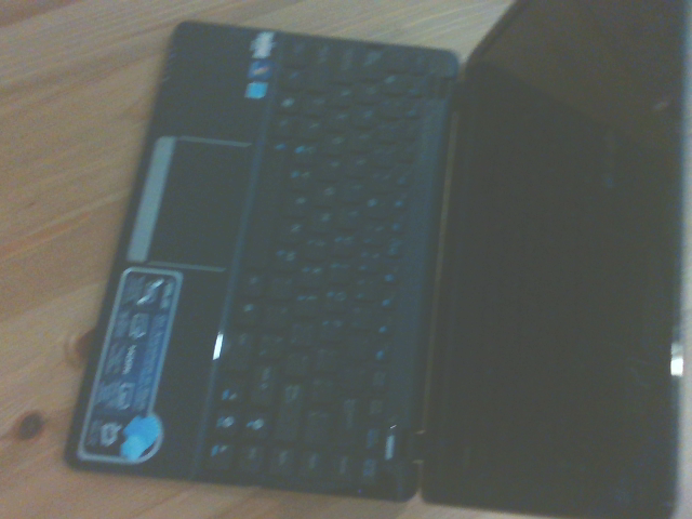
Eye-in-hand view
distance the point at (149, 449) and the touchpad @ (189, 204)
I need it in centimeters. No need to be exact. 15cm
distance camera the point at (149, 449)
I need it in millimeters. 364mm
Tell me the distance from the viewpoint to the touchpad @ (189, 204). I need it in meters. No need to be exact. 0.41m
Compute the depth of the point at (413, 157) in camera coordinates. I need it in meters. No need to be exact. 0.43m
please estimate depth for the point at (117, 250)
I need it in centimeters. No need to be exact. 40cm
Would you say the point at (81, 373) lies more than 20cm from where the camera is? Yep
